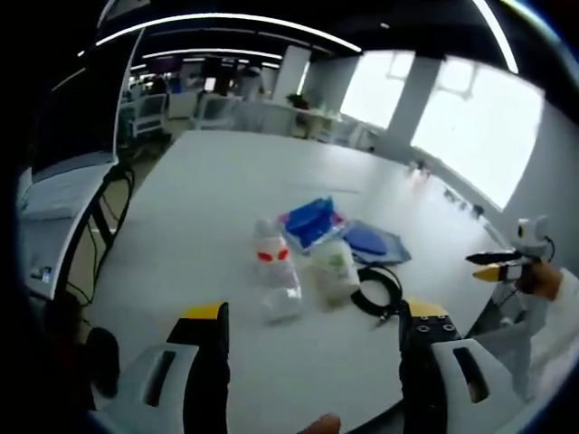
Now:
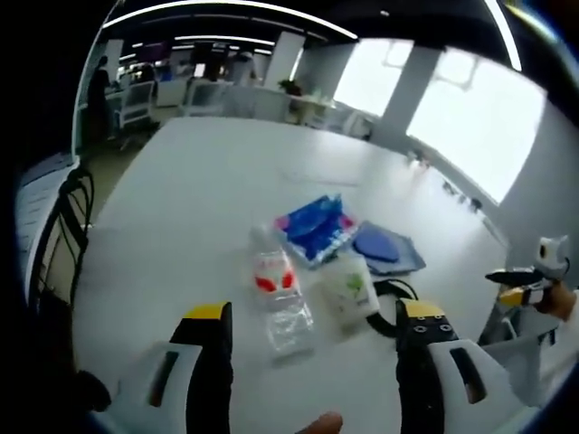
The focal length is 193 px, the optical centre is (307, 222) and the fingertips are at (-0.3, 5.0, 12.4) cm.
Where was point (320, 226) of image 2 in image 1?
[314, 221]
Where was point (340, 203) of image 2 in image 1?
[332, 204]
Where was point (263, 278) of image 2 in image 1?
[264, 259]
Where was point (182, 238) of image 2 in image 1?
[198, 229]
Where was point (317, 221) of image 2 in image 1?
[311, 217]
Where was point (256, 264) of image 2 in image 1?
[258, 248]
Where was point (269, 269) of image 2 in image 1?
[269, 253]
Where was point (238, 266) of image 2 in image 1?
[243, 252]
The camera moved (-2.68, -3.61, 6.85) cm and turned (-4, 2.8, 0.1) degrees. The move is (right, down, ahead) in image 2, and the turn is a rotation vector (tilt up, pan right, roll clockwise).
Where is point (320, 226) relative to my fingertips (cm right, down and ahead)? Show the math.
In image 1: (314, 221)
Lens distortion: small
Without the rotation = (314, 221) rotated by (4, -2.8, -0.1) degrees = (305, 207)
Shift in y = 207 - 226 = -19 px
Pixels from centre = 207 - 222 = -15 px
Depth = (focal length · move down - pixels from centre · move ahead) / shift = (193 · (-3.61) - (-15) · 6.85) / (-19) = (-696.73 - (-102.75)) / (-19) = -593.98 / (-19) = 31.3 cm
Right of the camera = (x - centre x) · depth / focal length = (320 - 307) · 31.3 / 193 = 2.1 cm
Down from the camera = (y - centre y) · depth / focal length = (226 - 222) · 31.3 / 193 = 0.6 cm
Offset = (right, down, depth) - fingertips = (2.1, 0.6, 31.3) - (-0.3, 5.0, 12.4) = (2.4, -4.4, 18.9) cm
Would closing now pinch that exact spot? no
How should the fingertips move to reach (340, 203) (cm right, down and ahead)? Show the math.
In image 1: (332, 204)
Lens distortion: too large to triangulate
Depth by eye ≈ 34.1 cm
Right of the camera = (x - centre x) · depth / focal length = (340 - 307) · 34.1 / 193 = 5.8 cm
Down from the camera = (y - centre y) · depth / focal length = (203 - 222) · 34.1 / 193 = -3.4 cm
Offset = (right, down, depth) - fingertips = (5.8, -3.4, 34.1) - (-0.3, 5.0, 12.4) = (6.1, -8.4, 21.7) cm
Would closing now pinch that exact spot? no
